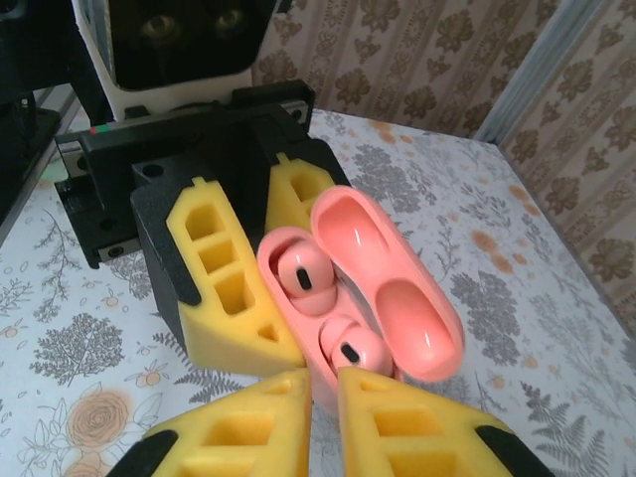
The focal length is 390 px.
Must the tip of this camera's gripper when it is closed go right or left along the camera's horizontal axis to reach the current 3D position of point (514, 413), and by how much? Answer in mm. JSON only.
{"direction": "right", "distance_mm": 185}

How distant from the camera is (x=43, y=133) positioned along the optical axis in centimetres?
43.6

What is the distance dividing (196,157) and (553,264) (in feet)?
1.873

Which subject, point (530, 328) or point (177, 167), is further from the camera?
point (530, 328)

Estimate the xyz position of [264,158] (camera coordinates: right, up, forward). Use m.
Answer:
(-0.019, 0.027, 0.131)

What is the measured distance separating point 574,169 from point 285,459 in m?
0.742

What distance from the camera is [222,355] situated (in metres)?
0.108

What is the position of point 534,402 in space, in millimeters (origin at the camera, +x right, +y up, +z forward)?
(214, -165, 386)

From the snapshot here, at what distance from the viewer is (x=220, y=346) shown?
0.105m

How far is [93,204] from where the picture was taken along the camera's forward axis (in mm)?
132

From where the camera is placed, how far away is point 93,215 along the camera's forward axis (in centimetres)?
13.2

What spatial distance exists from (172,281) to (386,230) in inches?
2.27

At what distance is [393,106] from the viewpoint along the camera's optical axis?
0.765m

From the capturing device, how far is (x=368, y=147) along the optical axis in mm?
628

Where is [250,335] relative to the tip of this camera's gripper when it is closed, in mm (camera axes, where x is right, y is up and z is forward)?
(-19, 10, 8)

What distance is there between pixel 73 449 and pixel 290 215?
0.257m

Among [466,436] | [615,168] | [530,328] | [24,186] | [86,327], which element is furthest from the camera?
[615,168]

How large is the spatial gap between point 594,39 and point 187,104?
29.97 inches

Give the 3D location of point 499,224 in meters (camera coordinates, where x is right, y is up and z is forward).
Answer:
(0.269, 0.021, 0.584)

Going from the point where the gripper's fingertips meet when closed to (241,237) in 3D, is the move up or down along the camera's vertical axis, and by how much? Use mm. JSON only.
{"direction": "up", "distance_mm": 36}

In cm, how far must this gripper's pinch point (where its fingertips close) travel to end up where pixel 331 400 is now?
0.8

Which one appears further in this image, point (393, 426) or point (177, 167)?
point (177, 167)

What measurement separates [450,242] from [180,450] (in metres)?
0.502

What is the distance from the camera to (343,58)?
0.682m

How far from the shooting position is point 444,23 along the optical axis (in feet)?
2.152

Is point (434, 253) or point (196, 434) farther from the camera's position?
point (434, 253)

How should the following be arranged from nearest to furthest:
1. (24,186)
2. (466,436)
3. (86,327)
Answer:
(466,436)
(86,327)
(24,186)
